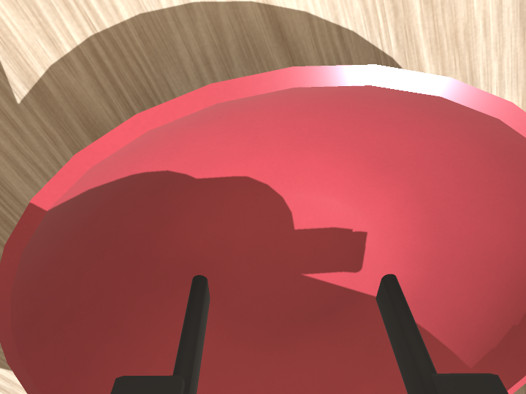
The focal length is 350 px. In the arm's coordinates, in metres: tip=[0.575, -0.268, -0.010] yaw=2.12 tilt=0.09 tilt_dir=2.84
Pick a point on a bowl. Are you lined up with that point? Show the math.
Bowl: at (279, 238)
Spot straight below the gripper: (289, 265)
Error right in the picture ≈ -0.004 m
Error up in the picture ≈ 0.012 m
Picture right, in the arm's axes = (cos(yaw), sin(yaw)) = (cos(2.12), sin(2.12)) = (-0.522, 0.853)
Picture up, in the arm's axes = (-sin(yaw), cos(yaw)) = (-0.853, -0.522)
Move = error right × picture right + error up × picture up = -0.004 × (-0.522, 0.853) + 0.012 × (-0.853, -0.522) = (-0.008, -0.010) m
Target = tip + move = (0.575, -0.268) + (-0.008, -0.010) = (0.567, -0.278) m
Distance to move = √((-0.008)² + (-0.010)²) = 0.013 m
Lined up (within 0.02 m)? 0.013 < 0.02, so yes
